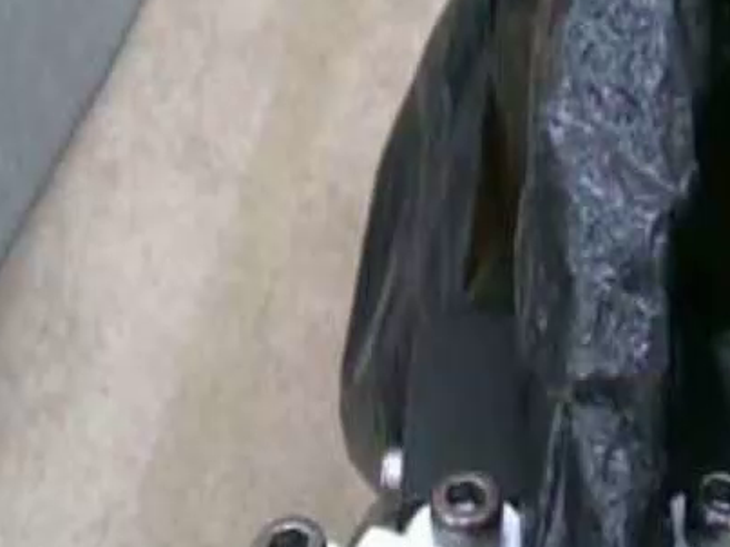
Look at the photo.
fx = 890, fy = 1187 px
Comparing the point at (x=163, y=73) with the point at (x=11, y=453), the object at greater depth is the point at (x=163, y=73).
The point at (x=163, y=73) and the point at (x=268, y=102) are 3.3 inches apart.
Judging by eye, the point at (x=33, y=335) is 21.6 inches from the camera.
